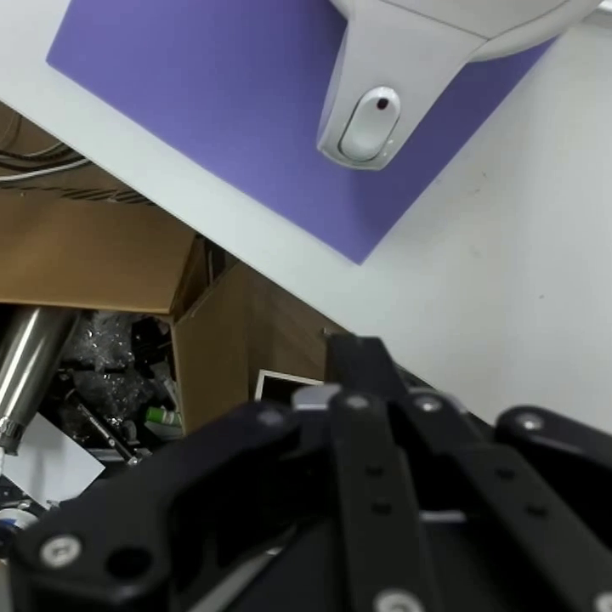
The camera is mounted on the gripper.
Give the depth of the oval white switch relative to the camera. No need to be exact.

about 240 millimetres

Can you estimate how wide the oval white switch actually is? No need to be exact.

about 16 millimetres

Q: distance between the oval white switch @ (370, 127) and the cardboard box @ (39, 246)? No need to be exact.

about 747 millimetres

